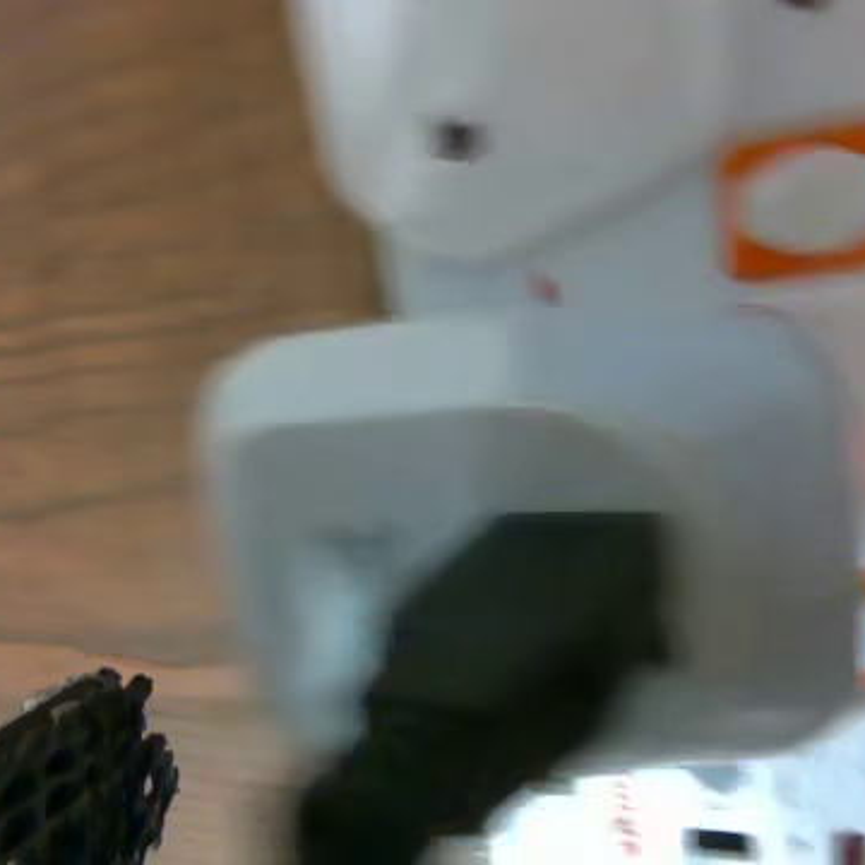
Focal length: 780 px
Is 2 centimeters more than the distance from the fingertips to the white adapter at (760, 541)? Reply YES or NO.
NO
